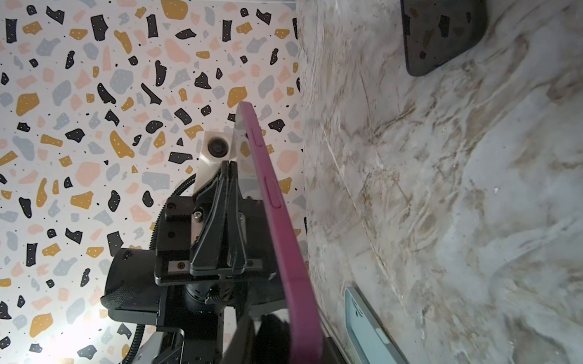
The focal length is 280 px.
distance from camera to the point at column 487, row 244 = 190 mm
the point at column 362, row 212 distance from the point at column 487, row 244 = 187 mm
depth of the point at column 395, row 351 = 307 mm
